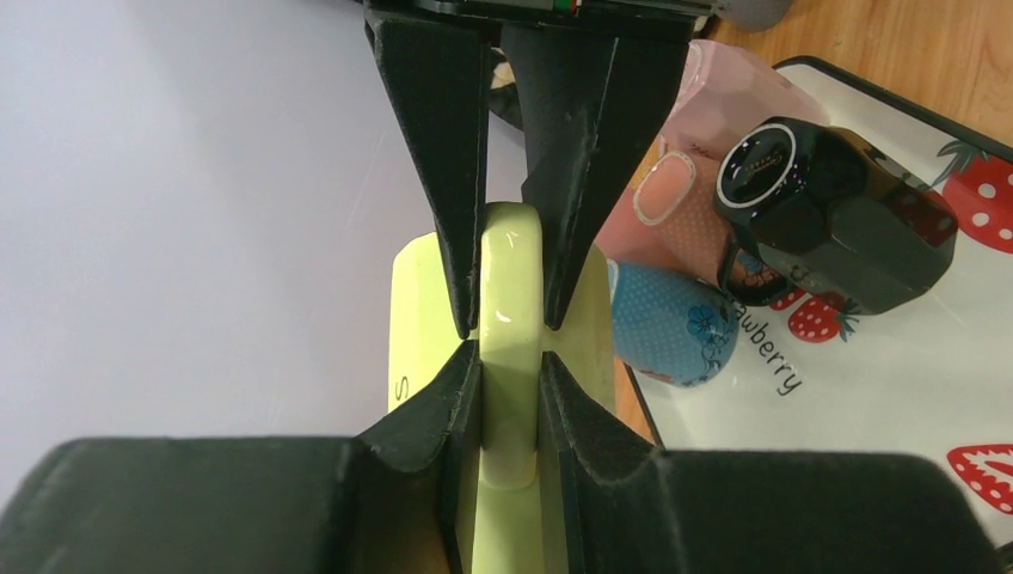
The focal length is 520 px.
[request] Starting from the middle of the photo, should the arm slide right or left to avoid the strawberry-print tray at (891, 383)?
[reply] Left
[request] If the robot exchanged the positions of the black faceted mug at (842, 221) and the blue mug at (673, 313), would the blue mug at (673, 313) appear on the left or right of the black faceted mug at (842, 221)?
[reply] Right
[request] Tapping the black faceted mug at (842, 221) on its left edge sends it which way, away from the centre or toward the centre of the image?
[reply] Away from the centre
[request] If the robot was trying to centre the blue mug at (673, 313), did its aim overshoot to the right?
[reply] No
